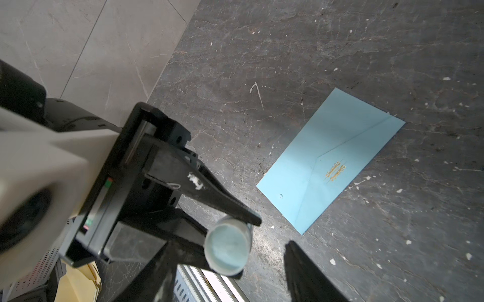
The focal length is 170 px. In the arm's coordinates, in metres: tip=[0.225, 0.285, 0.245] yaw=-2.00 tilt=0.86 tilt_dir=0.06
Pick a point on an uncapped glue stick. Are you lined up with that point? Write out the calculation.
Uncapped glue stick: at (227, 251)
Where the gripper would land if it went straight down: (229, 247)
Error right in the image ~ 0.003 m
Error up in the image ~ 0.000 m
Image right, in the arm's axes = (cos(yaw), sin(yaw)) = (cos(-2.00), sin(-2.00)) = (-0.416, -0.909)
Image up, in the arm's axes = (-sin(yaw), cos(yaw)) = (0.909, -0.416)
Move = error right * image right + error up * image up = 0.003 * (-0.416, -0.909) + 0.000 * (0.909, -0.416) = (-0.001, -0.003) m
New position = tip + move = (0.225, 0.285) + (-0.001, -0.003) = (0.224, 0.282) m
Length of the move = sqrt((-0.001)**2 + (-0.003)**2) = 0.003 m
Lined up (within 0.02 m)? 0.003 < 0.02, so yes
